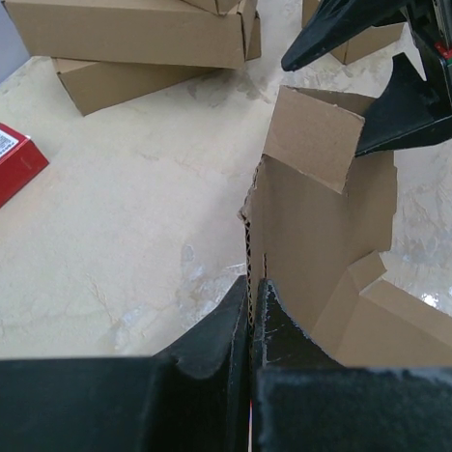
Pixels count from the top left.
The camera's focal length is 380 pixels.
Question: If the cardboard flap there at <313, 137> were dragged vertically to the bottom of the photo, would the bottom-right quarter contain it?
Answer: Yes

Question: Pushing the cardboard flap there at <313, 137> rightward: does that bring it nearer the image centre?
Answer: No

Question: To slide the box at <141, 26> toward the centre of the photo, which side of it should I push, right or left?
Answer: Left

